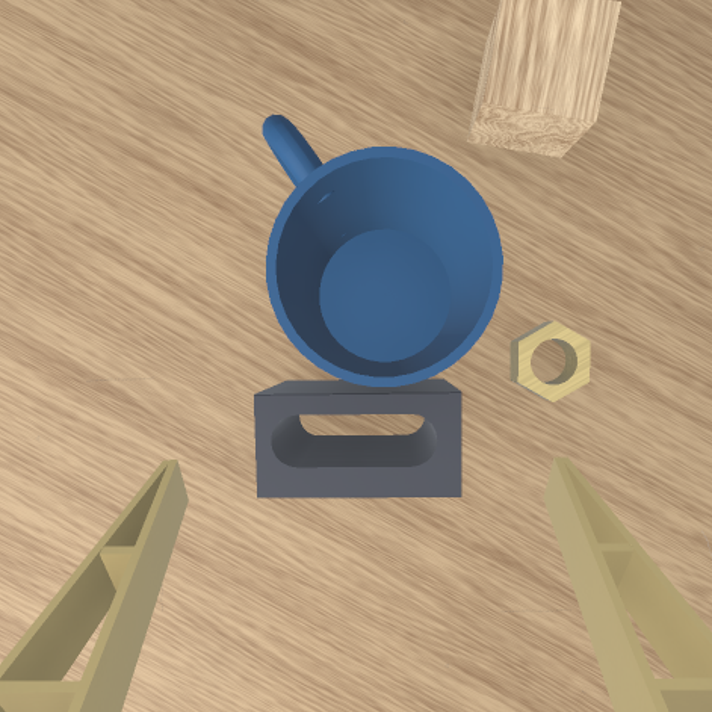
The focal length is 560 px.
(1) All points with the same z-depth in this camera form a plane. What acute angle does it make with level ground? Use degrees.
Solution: 4
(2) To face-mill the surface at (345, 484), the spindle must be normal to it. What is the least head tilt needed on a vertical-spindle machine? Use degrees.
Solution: 0
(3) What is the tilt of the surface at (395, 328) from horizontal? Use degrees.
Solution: 0
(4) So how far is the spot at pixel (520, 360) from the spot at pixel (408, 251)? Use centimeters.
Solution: 7.3
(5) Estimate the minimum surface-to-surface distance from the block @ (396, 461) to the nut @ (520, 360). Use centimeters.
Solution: 3.2
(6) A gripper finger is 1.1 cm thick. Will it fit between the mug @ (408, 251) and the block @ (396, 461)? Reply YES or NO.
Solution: NO
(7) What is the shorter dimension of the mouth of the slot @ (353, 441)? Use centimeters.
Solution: 2.0
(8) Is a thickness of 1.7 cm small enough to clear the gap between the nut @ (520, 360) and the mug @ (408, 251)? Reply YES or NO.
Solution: YES
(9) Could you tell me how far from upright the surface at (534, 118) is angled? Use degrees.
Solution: 1
